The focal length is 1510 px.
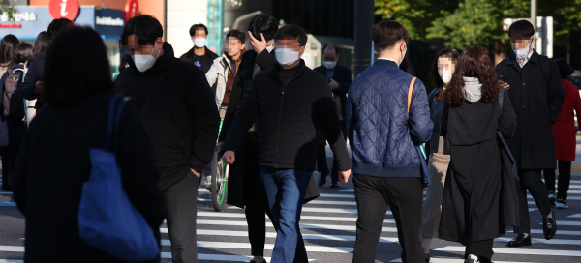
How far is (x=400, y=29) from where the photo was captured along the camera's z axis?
9266 millimetres

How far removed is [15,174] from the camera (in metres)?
5.79

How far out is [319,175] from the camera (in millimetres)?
24562

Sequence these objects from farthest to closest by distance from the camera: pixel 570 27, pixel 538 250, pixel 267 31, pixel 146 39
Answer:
pixel 570 27, pixel 538 250, pixel 267 31, pixel 146 39

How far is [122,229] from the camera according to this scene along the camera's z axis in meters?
5.04

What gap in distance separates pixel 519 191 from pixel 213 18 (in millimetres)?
44133

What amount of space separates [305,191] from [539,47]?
28.1m

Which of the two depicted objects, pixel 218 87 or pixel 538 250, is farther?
pixel 218 87

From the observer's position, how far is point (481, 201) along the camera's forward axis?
447 inches

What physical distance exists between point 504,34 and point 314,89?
159 feet

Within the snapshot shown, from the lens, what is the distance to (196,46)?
65.1 ft

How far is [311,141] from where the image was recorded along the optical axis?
10008 mm

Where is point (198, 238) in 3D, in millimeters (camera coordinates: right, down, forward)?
(-874, 1022, 14391)

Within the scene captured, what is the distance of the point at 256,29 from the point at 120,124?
598cm

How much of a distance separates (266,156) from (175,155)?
127 centimetres

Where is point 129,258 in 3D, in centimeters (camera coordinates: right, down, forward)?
(-55, 43, 513)

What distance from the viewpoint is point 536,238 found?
1454cm

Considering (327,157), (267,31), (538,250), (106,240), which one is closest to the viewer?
(106,240)

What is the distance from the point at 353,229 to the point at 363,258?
251 inches

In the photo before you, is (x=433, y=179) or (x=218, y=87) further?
(x=218, y=87)

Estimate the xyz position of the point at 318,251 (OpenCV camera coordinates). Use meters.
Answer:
(0.24, 1.05, 13.10)

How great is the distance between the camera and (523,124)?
14320 millimetres

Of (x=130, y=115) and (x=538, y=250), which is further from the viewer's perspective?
(x=538, y=250)
